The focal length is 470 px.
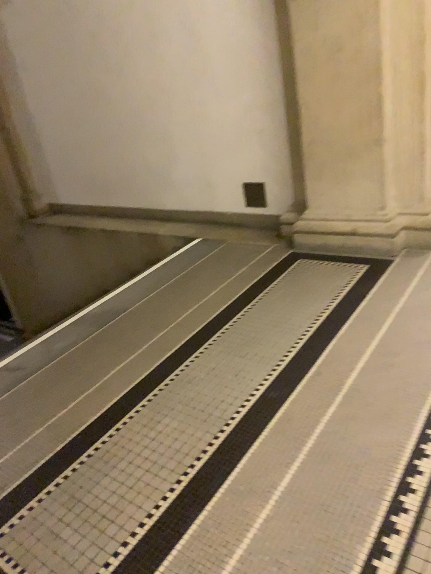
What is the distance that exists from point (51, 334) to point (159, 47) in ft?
8.06

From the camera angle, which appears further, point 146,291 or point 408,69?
point 146,291

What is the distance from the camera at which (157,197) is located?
4602mm

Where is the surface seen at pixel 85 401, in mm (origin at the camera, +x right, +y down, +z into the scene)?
(-608, 568, 2234)

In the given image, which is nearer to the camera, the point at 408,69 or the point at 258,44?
the point at 408,69

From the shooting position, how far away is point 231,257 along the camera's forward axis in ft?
11.6

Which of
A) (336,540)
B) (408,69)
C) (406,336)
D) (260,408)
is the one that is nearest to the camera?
(336,540)

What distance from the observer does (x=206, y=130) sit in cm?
392

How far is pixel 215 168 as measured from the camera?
159 inches

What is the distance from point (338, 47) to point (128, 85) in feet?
6.91

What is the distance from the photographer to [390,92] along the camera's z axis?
279 cm

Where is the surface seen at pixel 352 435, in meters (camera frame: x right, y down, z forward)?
(0.51, 0.57, 1.75)

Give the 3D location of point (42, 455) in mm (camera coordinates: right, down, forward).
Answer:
(-706, 718, 1951)

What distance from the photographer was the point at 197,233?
13.9ft

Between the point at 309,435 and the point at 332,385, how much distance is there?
1.00ft

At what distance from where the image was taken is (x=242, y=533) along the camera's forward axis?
1.48 meters

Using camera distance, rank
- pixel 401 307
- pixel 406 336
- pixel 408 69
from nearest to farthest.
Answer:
pixel 406 336, pixel 401 307, pixel 408 69

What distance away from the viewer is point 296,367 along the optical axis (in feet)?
7.15

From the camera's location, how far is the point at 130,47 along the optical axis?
400 centimetres

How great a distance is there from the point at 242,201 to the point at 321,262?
110 centimetres

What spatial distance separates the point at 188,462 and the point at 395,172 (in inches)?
87.8

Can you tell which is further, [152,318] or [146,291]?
[146,291]

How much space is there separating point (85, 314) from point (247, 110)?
1.94 meters
